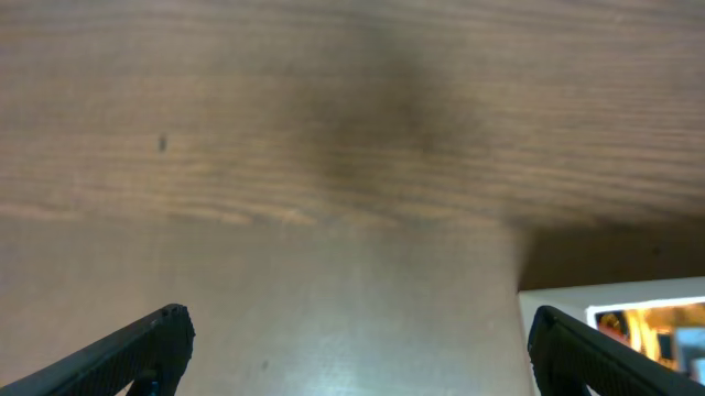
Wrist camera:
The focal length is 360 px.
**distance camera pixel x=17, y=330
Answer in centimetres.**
31.1 centimetres.

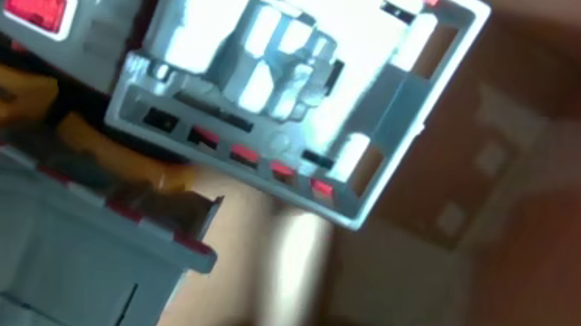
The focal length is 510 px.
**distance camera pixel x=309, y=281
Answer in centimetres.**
16.6 centimetres.

